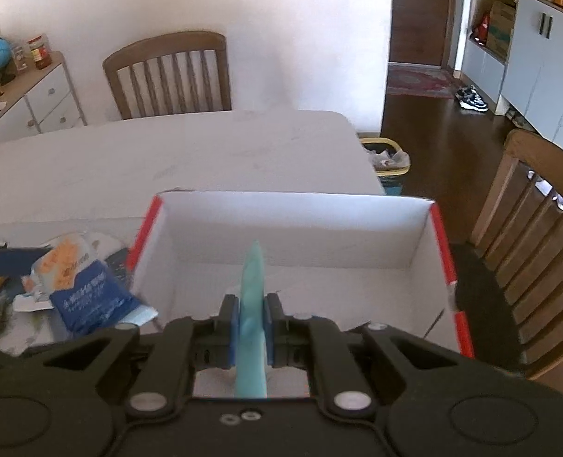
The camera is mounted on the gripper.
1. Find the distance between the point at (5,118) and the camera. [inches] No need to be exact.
32
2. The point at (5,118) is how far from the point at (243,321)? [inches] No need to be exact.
45
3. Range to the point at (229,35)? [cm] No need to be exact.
111
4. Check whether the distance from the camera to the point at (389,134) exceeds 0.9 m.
Yes
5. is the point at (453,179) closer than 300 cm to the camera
Yes
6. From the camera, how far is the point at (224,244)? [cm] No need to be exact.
38
